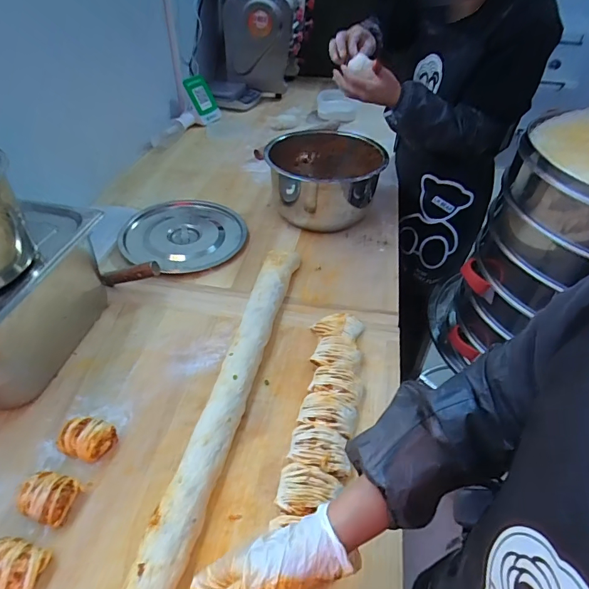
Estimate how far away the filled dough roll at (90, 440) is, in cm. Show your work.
Opposite edges: (56, 440), (118, 440)
Actual size: about 8.7 cm
Size in the image = 118 - 56 = 62 px
Focal length: about 420 px
Distance = focal length * actual size / size in the image = 420 * 8.7 / 62 = 58.9 cm
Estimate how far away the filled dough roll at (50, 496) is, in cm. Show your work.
Opposite edges: (65, 475), (37, 522)
Actual size: about 7.0 cm
Size in the image = sqrt((65 - 37)^2 + (522 - 475)^2) = 55 px
Distance = focal length * actual size / size in the image = 420 * 7.0 / 55 = 53.5 cm
